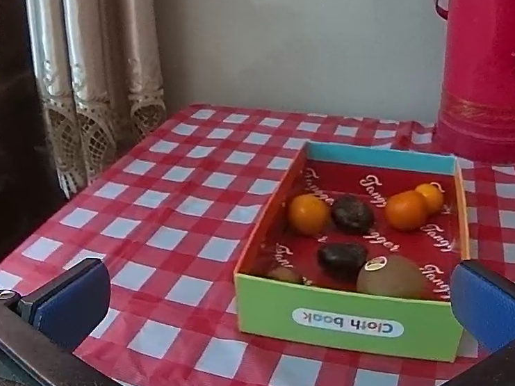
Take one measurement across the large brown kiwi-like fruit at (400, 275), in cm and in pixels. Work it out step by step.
True size: about 5.1 cm
Endpoints: (358, 272), (425, 278)
Size in the image = sqrt((425 - 358)^2 + (278 - 272)^2) = 67 px
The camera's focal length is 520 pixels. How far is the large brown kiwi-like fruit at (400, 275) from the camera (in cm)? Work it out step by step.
Depth = focal length * true size / size in the image = 520 * 5.1 / 67 = 39.6 cm
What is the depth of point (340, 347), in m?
0.35
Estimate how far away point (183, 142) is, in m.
0.70
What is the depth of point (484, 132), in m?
0.62
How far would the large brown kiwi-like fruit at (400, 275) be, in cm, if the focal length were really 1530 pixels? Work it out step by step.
Depth = focal length * true size / size in the image = 1530 * 5.1 / 67 = 116.5 cm
